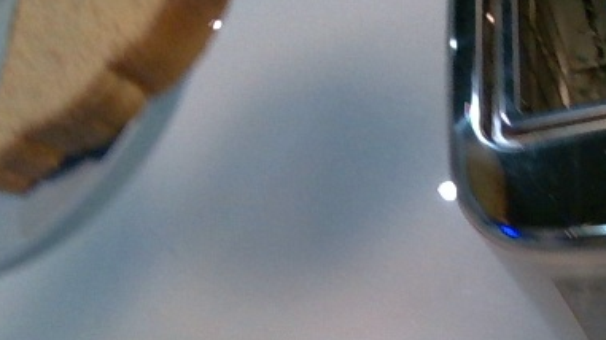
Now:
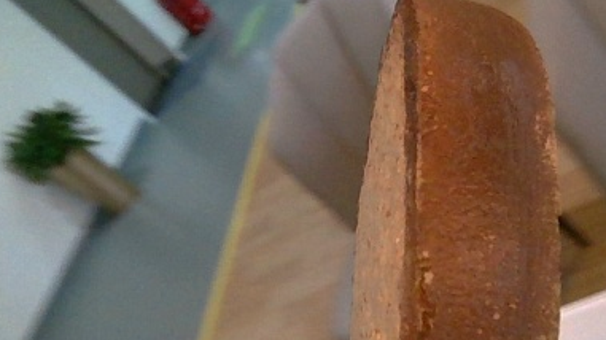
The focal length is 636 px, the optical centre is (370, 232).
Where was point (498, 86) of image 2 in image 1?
moved
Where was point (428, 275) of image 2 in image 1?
moved
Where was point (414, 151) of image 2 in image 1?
moved
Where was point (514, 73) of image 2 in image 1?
moved
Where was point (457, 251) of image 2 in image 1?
moved
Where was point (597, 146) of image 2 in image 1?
out of view
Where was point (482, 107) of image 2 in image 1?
moved
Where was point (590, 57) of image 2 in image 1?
out of view
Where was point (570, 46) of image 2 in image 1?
out of view
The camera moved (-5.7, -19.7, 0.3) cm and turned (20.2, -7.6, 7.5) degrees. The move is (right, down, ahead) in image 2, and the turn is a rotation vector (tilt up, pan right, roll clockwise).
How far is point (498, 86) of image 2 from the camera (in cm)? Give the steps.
Same point in image 1: it moved, so can't triangulate
Depth ≈ 7.3 cm
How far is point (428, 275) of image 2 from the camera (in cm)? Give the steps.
Same point in image 1: it moved, so can't triangulate
Depth ≈ 6.5 cm
